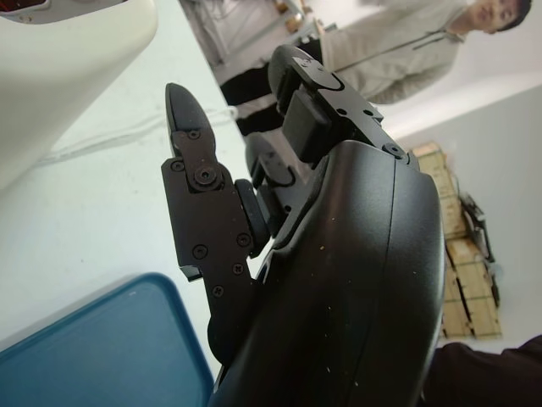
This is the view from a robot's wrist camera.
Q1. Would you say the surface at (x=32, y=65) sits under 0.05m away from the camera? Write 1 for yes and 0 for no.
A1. 0

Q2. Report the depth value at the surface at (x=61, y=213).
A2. The surface at (x=61, y=213) sits about 206mm away.

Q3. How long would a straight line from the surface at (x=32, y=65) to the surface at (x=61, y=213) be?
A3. Approximately 166mm.

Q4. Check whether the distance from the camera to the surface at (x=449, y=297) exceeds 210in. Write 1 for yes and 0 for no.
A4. 0

